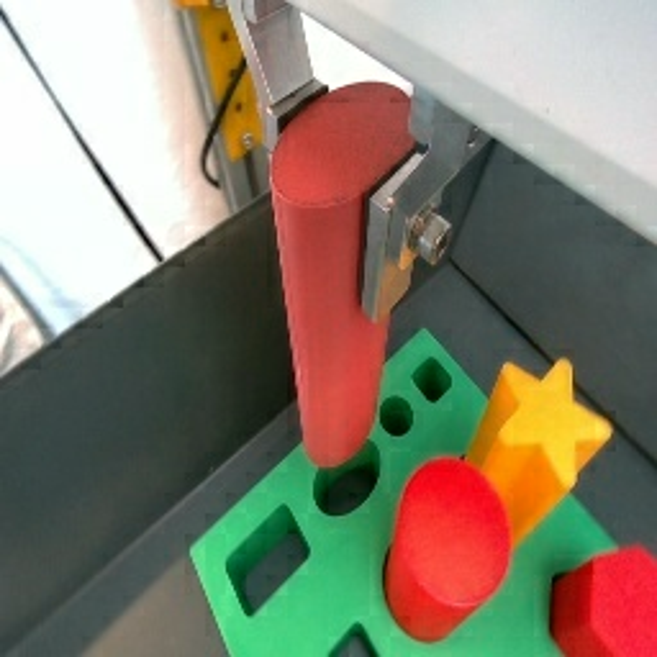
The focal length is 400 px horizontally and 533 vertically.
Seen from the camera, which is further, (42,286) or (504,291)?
(504,291)

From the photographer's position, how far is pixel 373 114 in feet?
0.428

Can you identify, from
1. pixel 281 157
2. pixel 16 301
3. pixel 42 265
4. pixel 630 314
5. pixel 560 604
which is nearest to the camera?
pixel 281 157

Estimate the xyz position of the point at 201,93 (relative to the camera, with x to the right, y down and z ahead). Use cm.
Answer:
(-9.1, -13.5, 30.5)

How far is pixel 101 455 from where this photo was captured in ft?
0.956

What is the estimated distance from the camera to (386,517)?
28.1cm

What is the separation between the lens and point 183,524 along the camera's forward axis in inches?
13.23

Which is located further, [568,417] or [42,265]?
[42,265]

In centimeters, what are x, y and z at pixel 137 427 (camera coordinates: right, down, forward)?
(-13.8, 5.6, 30.0)

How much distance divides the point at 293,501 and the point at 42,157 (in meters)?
0.247

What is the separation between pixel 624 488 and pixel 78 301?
46.6cm

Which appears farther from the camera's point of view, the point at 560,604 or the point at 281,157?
the point at 560,604

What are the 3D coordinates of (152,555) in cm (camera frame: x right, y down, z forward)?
(-13.8, 14.1, 32.7)

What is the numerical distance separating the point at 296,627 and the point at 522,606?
0.143 meters

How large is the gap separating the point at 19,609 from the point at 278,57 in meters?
0.349

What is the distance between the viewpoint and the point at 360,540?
27.5 cm

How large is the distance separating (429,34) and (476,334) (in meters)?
0.359

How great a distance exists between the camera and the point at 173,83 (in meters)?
0.310

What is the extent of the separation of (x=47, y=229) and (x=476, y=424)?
0.341 m

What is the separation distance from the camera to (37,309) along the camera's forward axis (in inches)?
12.13

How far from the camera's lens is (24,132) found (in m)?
0.252

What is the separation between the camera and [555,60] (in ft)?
0.200

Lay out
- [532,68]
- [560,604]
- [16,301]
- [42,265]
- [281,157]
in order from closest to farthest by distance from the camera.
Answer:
[532,68] < [281,157] < [560,604] < [16,301] < [42,265]
